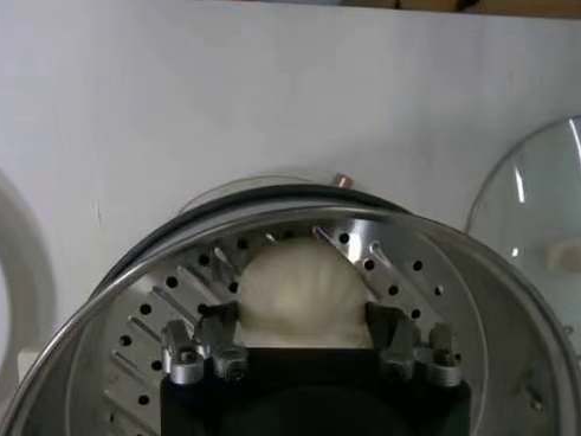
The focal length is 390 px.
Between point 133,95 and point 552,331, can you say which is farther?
point 133,95

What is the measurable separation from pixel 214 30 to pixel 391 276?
0.262 m

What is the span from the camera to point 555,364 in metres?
0.204

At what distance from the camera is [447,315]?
0.877 ft

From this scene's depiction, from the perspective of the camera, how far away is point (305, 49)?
368 millimetres

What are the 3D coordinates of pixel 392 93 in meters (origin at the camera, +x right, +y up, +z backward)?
(0.100, 0.123, -0.390)

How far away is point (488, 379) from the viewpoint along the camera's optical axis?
26.6 cm

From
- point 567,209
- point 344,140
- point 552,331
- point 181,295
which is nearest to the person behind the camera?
point 552,331

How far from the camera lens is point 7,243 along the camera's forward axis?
1.132ft

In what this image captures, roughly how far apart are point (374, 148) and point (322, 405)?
307 mm

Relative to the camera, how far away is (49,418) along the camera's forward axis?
206 mm

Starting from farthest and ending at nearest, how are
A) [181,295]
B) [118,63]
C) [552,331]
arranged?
[118,63] > [181,295] > [552,331]

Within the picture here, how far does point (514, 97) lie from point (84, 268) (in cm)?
46.5

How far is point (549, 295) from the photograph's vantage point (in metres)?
0.458

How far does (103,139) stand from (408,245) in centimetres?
27.5

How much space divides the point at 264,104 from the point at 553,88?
0.312m

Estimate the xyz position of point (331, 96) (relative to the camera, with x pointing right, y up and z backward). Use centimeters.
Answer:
(4.0, 11.7, -38.0)

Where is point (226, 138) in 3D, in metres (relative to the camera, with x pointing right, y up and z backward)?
(-0.060, 0.075, -0.367)

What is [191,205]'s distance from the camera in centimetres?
36.4

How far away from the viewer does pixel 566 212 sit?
0.445 m

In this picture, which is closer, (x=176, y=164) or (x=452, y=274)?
(x=452, y=274)

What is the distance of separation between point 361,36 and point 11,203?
355 mm

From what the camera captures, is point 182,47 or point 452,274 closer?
point 452,274
